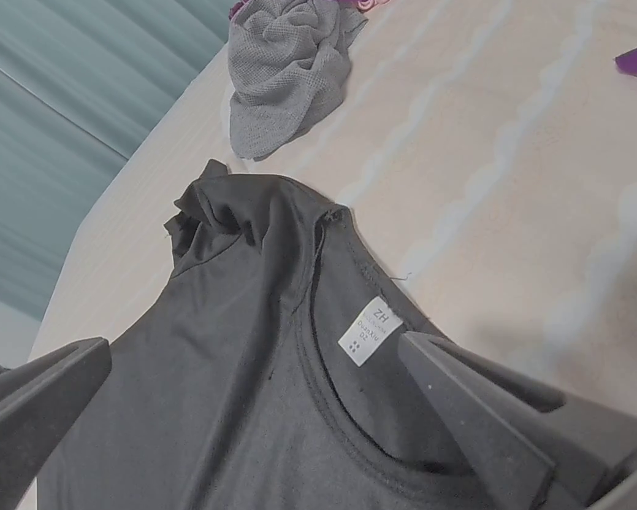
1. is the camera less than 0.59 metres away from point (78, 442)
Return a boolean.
True
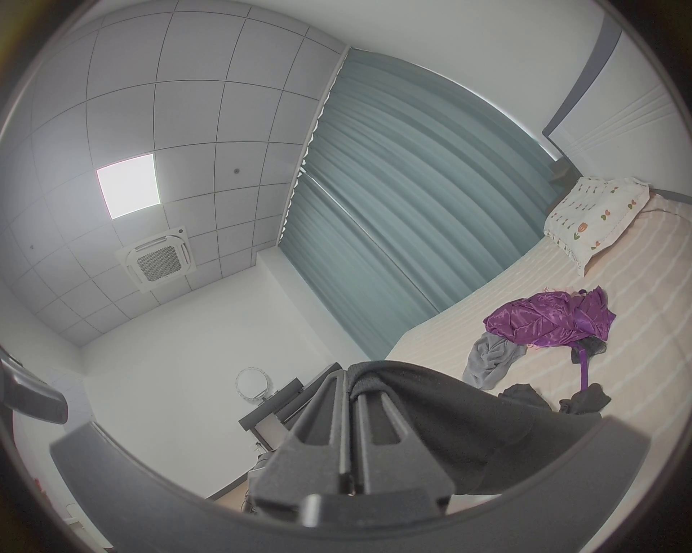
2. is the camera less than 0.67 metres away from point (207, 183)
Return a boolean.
False
